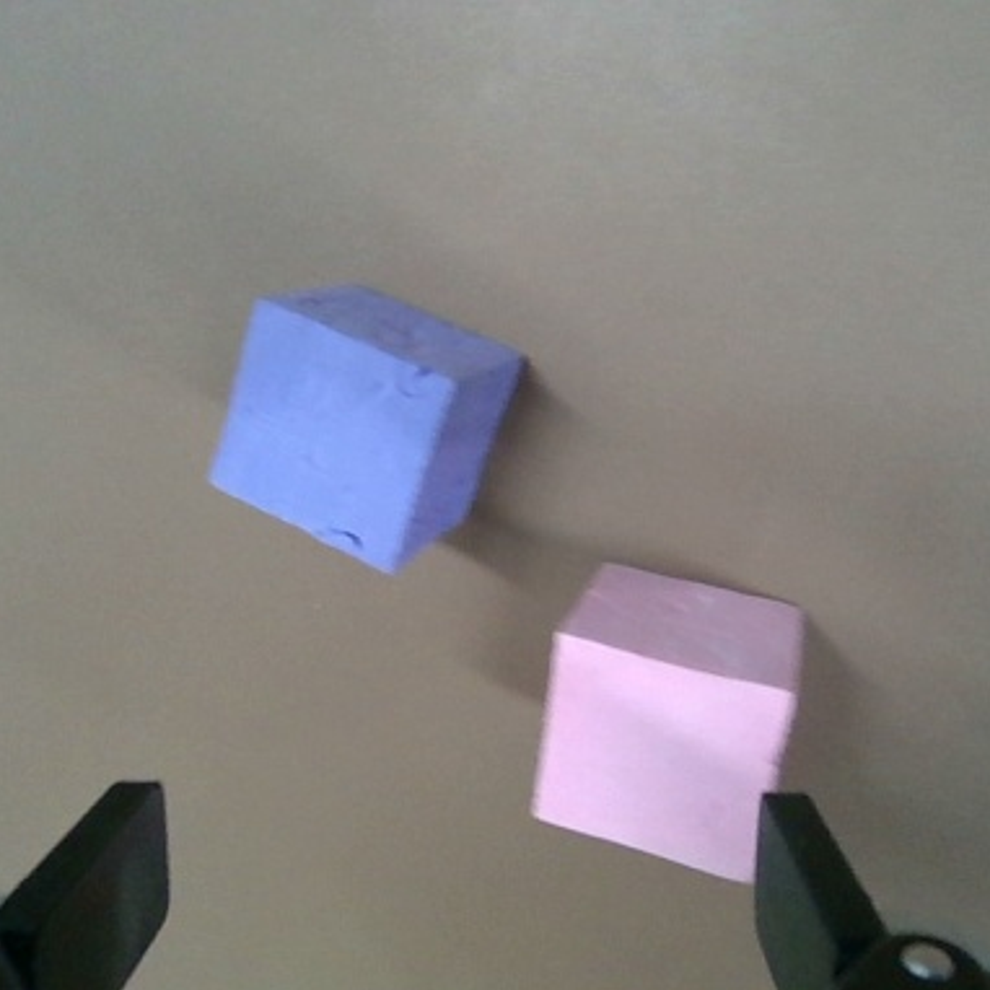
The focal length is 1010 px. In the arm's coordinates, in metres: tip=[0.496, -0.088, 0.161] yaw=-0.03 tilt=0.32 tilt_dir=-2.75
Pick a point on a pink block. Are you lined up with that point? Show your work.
Pink block: at (677, 675)
Spot straight below the gripper: (645, 549)
Gap right in the picture ≈ 0.019 m
Gap up in the picture ≈ -0.015 m
Picture right, in the arm's axes = (cos(yaw), sin(yaw)) = (cos(-0.03), sin(-0.03)) = (1.000, -0.030)
Picture up, in the arm's axes = (-sin(yaw), cos(yaw)) = (0.030, 1.000)
Move = gap right × picture right + gap up × picture up = 0.019 × (1.000, -0.030) + (-0.015) × (0.030, 1.000) = (0.019, -0.016) m
Goal = tip + move = (0.496, -0.088) + (0.019, -0.016) = (0.515, -0.104) m
Distance to move = √(0.019² + (-0.016)²) = 0.025 m
Lined up (within 0.02 m)? 0.025 ≥ 0.02, so no
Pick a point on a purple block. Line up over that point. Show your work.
Purple block: at (366, 402)
Spot straight below the gripper: (645, 549)
Gap right in the picture ≈ -0.066 m
Gap up in the picture ≈ 0.055 m
Picture right, in the arm's axes = (cos(yaw), sin(yaw)) = (cos(-0.03), sin(-0.03)) = (1.000, -0.030)
Picture up, in the arm's axes = (-sin(yaw), cos(yaw)) = (0.030, 1.000)
Move = gap right × picture right + gap up × picture up = -0.066 × (1.000, -0.030) + 0.055 × (0.030, 1.000) = (-0.064, 0.057) m
Goal = tip + move = (0.496, -0.088) + (-0.064, 0.057) = (0.432, -0.031) m
Distance to move = √((-0.064)² + 0.057²) = 0.086 m
Lined up before the move (within 0.02 m)? 0.086 ≥ 0.02, so no
